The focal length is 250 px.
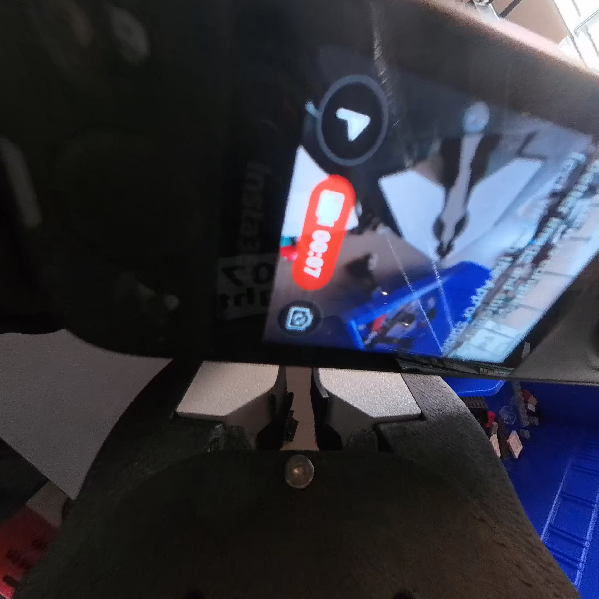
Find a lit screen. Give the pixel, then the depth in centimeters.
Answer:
[421, 226], 4.2 centimeters

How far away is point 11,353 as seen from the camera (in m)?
0.14

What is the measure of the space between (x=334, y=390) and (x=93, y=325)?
6.1 cm

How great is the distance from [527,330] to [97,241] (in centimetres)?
8.4

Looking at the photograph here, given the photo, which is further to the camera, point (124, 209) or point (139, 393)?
point (139, 393)

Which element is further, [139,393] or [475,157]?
[139,393]

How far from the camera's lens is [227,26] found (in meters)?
0.03

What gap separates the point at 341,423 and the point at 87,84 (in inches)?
3.42

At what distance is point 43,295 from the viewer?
1.69 inches

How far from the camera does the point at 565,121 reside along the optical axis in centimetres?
3.6

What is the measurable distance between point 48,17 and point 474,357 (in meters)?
0.09

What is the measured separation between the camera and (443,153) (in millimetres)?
37

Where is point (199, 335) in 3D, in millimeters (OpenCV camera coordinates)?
(-19, 7, 49)

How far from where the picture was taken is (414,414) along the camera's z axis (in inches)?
2.60

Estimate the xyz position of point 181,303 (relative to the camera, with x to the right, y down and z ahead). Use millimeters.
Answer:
(-21, 1, 44)

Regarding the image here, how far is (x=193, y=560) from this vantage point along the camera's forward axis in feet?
0.13

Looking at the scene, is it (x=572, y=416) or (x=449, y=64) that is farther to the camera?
(x=572, y=416)

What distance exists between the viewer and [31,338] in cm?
14.4
